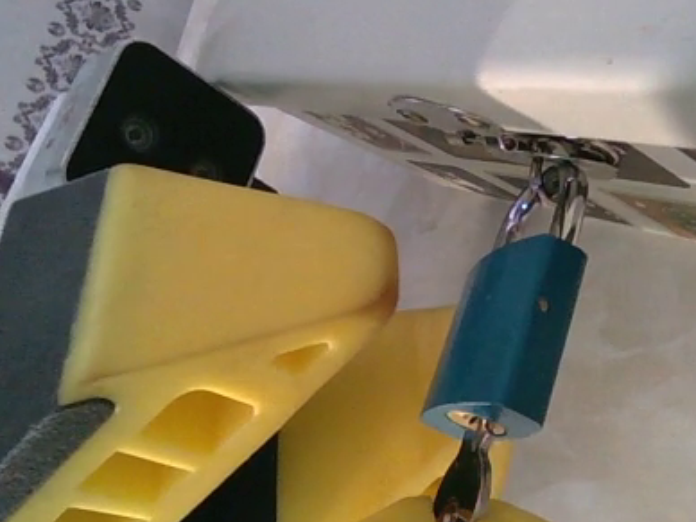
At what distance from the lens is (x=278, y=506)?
0.428 ft

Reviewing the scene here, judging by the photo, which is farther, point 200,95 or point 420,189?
point 420,189

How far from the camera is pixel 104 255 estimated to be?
88 mm

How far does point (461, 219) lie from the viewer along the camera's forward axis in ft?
0.701

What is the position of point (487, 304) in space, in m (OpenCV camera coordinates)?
(0.018, 0.006, 0.092)

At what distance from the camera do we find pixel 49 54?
0.713 m

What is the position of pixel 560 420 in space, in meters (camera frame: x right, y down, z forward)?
(0.049, 0.036, 0.156)

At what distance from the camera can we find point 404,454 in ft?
0.379

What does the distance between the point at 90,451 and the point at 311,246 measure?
0.113 ft

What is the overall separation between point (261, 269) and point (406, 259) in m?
0.150

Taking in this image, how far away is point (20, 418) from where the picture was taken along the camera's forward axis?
0.083 metres

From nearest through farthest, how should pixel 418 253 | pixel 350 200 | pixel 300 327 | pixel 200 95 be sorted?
pixel 300 327 → pixel 200 95 → pixel 418 253 → pixel 350 200

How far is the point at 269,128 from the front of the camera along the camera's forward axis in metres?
0.398

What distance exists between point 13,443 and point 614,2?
0.257 feet

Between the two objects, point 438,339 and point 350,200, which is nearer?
point 438,339

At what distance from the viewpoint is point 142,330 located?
0.082 m

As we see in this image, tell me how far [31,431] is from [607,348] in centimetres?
11.6
